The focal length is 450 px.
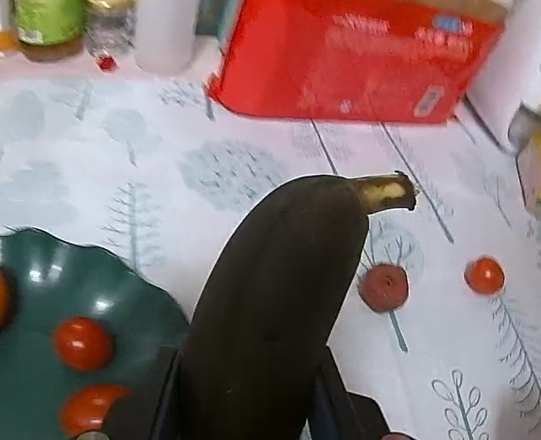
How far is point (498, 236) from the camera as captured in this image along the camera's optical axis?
37.4 centimetres

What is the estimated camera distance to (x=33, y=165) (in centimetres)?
30.4

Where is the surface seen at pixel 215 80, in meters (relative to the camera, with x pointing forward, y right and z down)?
(0.415, -0.052, -0.135)

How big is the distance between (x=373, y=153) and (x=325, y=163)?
0.195 feet

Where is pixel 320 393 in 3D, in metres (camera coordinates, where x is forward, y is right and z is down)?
(0.098, 0.012, 0.040)

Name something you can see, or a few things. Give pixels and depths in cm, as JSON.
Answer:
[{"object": "dark green wavy plate", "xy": [122, 286], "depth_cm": 22.7}, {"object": "squeeze bottle", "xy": [166, 6], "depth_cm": 38.4}, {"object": "blackened banana", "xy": [275, 335], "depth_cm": 10.1}]

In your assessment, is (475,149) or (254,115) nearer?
(254,115)

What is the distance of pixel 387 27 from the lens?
347 mm

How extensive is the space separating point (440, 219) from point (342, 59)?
0.161 metres

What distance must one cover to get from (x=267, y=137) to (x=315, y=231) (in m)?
0.292

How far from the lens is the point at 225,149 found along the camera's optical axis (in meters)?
0.364

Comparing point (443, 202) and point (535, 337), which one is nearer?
point (535, 337)

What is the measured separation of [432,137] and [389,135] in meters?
0.063

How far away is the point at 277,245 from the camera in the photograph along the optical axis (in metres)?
0.105

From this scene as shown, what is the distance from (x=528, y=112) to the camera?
1.459 feet

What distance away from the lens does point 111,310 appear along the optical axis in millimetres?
224

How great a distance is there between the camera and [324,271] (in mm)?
106

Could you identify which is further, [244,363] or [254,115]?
[254,115]
